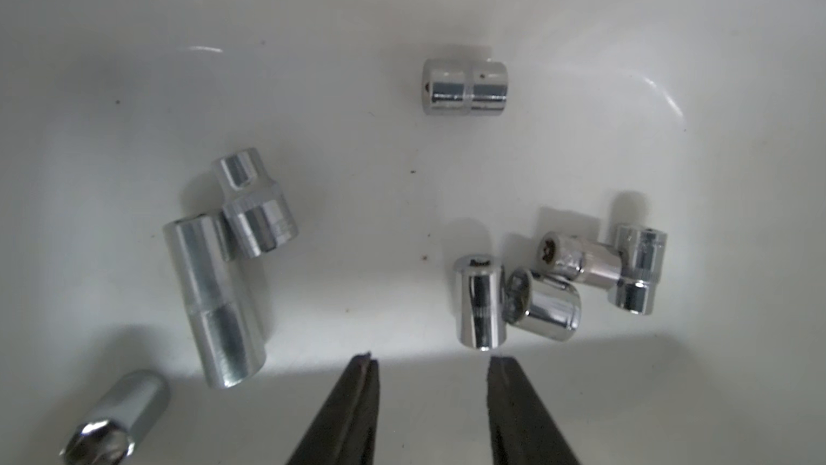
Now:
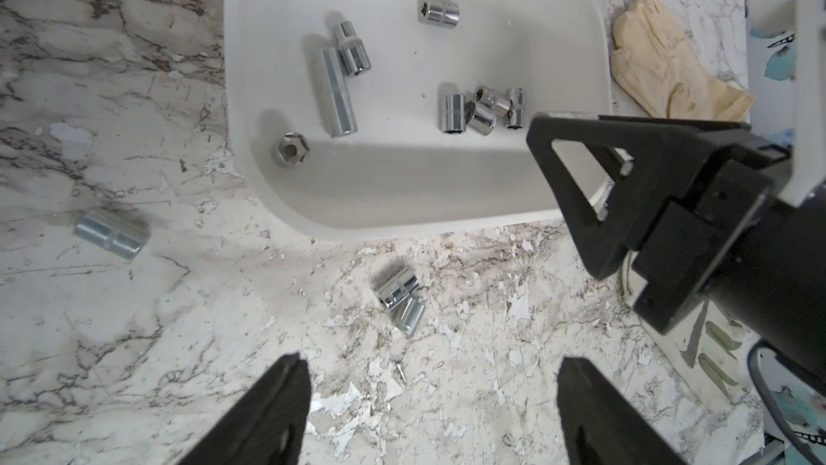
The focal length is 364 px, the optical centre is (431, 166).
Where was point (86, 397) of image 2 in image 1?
out of view
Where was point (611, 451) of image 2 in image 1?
on the gripper
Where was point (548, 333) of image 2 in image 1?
out of view
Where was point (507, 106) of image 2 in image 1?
[614, 273]
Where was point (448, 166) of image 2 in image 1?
[476, 384]
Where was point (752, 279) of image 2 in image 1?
moved
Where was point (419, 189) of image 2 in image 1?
[409, 433]
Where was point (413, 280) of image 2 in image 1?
out of view
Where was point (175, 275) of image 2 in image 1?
out of view
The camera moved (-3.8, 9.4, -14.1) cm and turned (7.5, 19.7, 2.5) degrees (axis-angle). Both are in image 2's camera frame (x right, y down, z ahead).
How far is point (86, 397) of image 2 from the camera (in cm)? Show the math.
Match in image 1: out of view, so can't triangulate
Depth by eye ~ 16.3 cm
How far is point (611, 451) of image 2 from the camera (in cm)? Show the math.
Match in image 1: it moves with the camera, so can't triangulate
Depth by eye ~ 6.9 cm
